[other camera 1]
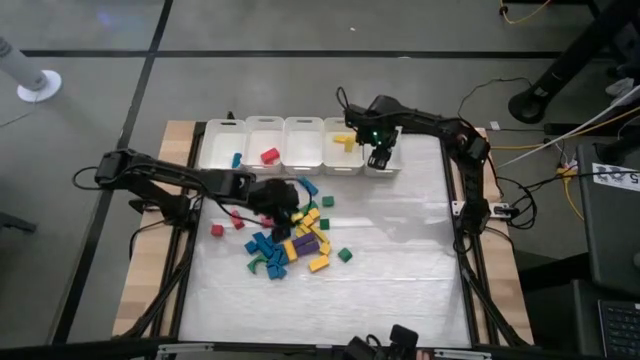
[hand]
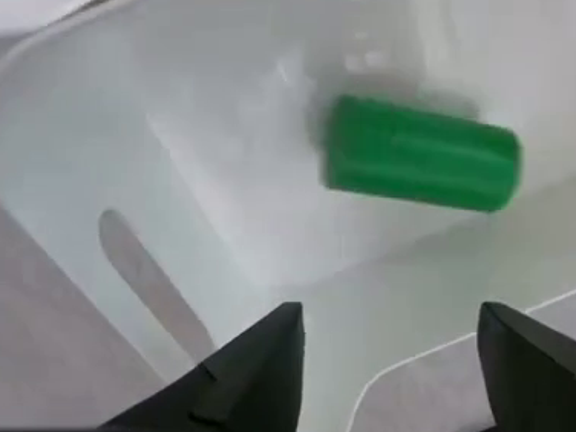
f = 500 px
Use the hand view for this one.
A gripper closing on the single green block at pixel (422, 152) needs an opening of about 3.1 centimetres.
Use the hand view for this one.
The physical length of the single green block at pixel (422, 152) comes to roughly 7.0 centimetres.
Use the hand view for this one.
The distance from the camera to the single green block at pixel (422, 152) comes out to 16.5 centimetres.
